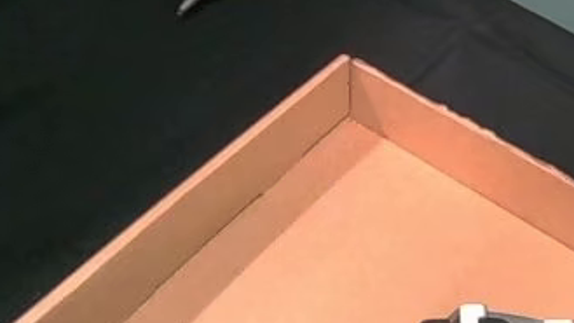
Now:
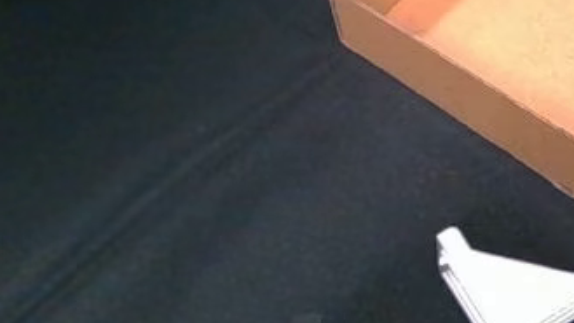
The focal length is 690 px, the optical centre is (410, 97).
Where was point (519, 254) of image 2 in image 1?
out of view
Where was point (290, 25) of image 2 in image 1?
out of view
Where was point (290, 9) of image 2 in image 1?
out of view
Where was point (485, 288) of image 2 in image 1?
out of view
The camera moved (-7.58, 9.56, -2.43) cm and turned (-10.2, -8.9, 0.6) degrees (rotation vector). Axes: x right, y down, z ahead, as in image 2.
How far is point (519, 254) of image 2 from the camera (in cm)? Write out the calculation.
Match in image 1: out of view, so can't triangulate
Depth by eye: about 24.9 cm
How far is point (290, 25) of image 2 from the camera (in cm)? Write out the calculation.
Match in image 1: out of view, so can't triangulate
Depth by eye: about 31.3 cm
